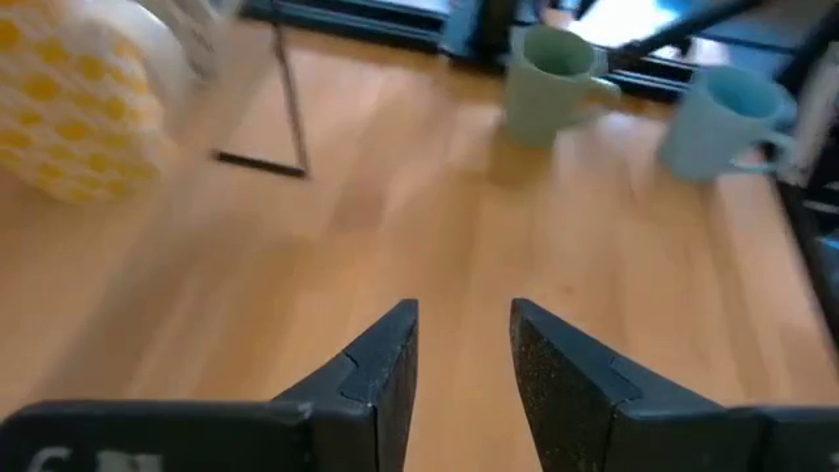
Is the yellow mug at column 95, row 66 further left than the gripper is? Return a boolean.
true

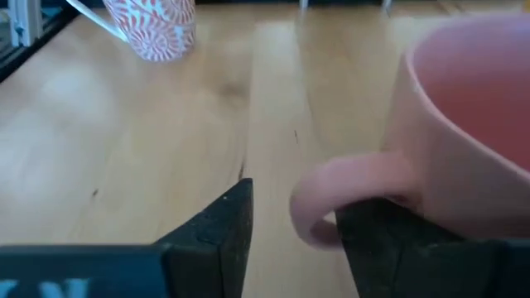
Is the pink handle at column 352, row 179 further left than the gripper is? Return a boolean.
false

